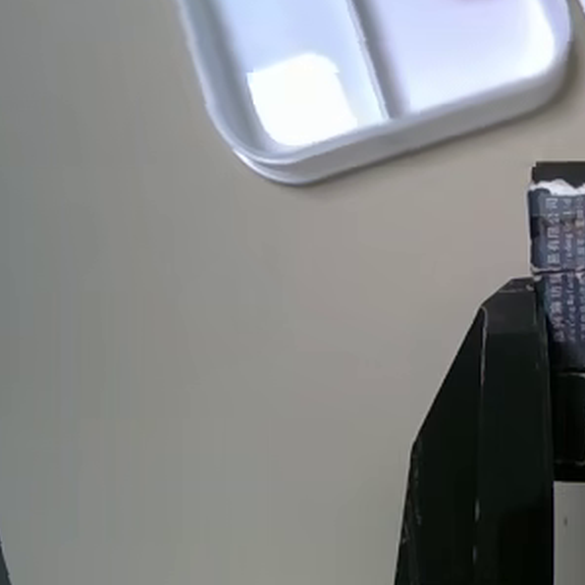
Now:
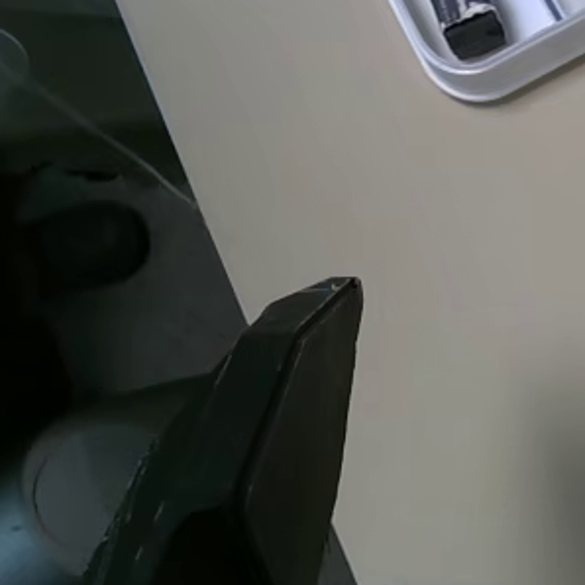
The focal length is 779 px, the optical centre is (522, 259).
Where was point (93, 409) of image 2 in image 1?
out of view
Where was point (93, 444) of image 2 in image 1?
out of view
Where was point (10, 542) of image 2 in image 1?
out of view
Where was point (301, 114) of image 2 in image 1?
[67, 158]
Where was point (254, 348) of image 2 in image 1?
on the gripper
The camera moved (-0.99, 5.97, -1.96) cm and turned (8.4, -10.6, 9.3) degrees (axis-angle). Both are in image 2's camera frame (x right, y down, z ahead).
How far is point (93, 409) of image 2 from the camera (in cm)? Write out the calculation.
Same point in image 1: out of view, so can't triangulate
Depth ≈ 35.3 cm
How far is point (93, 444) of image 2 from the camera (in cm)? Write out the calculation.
Same point in image 1: out of view, so can't triangulate
Depth ≈ 33.7 cm
